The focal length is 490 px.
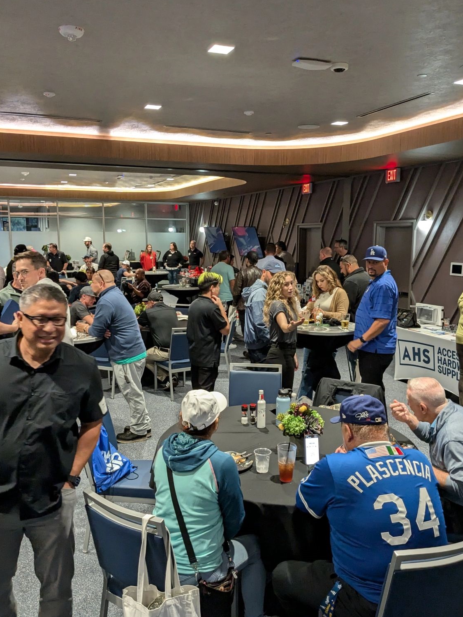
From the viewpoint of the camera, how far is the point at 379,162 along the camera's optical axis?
843 centimetres

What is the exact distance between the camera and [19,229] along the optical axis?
17140 mm

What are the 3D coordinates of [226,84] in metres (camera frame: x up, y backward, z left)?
(2.37, -5.22, 0.05)

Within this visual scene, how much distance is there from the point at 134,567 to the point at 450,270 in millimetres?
7733

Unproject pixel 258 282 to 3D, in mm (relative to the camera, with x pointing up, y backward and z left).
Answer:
(299, -5579, -308)

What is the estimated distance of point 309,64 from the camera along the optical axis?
4.48 m

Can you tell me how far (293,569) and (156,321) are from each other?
4.40m

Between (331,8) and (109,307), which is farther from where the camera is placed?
(109,307)

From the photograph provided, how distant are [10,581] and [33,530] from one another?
0.33 m

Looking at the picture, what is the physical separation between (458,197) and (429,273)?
54.0 inches

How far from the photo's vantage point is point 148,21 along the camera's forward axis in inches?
142

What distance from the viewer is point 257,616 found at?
2279 mm

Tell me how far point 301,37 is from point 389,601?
3.87 meters

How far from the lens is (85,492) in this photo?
6.59ft

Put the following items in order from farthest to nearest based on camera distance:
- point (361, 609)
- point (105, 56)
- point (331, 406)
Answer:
point (105, 56) > point (331, 406) > point (361, 609)

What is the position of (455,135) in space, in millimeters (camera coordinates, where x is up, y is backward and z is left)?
(2244, -6366, -2905)

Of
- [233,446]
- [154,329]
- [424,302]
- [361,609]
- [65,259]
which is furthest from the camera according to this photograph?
[65,259]

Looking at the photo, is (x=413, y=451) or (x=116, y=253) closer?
(x=413, y=451)

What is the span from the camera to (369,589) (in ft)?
6.04

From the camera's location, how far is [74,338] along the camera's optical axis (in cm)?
519

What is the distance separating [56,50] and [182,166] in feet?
15.6

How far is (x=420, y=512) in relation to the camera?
1.80 meters

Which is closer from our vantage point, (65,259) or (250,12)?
(250,12)
